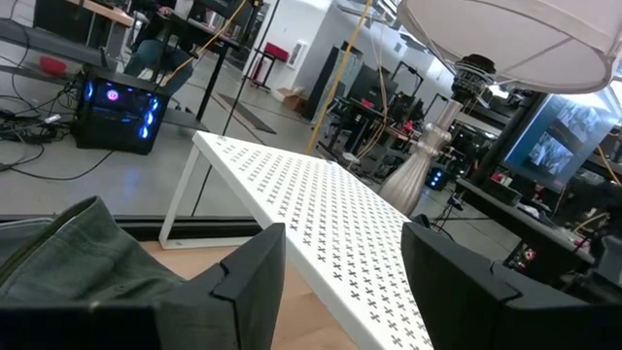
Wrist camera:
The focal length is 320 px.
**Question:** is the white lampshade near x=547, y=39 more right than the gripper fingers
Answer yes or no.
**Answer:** yes

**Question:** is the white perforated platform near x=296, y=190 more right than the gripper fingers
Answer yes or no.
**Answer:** no

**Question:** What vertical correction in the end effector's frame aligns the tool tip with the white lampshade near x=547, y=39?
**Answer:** up by 7.9 cm

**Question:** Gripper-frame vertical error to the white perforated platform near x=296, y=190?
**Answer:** down by 5.2 cm

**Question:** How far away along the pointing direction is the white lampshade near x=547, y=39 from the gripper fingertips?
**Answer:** roughly 22.5 cm

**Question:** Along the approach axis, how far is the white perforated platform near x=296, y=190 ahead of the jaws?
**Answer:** roughly 16.8 cm

